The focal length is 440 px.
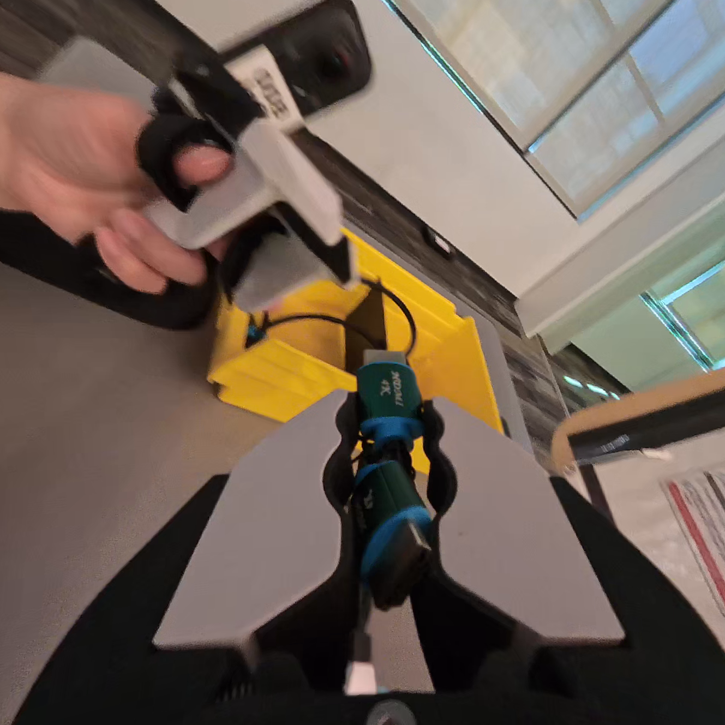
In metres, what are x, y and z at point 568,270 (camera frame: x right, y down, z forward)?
(1.636, -0.696, 3.467)

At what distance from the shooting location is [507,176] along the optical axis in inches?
119.71

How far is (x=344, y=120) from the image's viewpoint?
9.108 ft

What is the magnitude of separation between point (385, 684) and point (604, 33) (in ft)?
10.785

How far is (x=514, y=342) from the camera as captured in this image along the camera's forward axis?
3.252 meters

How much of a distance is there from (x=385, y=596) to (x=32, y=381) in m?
0.319

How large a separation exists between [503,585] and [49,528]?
29.3cm

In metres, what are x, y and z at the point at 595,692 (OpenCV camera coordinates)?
(0.030, 0.043, 0.049)

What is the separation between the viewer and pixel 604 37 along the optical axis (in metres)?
2.572

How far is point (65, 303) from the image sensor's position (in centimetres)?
36.1

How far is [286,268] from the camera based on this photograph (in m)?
0.218

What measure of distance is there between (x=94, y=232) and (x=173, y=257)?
0.162 feet

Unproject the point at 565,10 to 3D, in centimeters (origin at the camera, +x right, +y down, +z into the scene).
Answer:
(107.4, -180.4, 249.1)

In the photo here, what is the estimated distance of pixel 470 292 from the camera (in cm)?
323.7

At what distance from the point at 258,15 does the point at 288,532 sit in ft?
9.622

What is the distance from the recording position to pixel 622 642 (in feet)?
0.181

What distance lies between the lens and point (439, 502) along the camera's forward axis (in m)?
0.097

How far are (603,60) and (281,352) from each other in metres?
3.201

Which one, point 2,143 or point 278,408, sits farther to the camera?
point 278,408
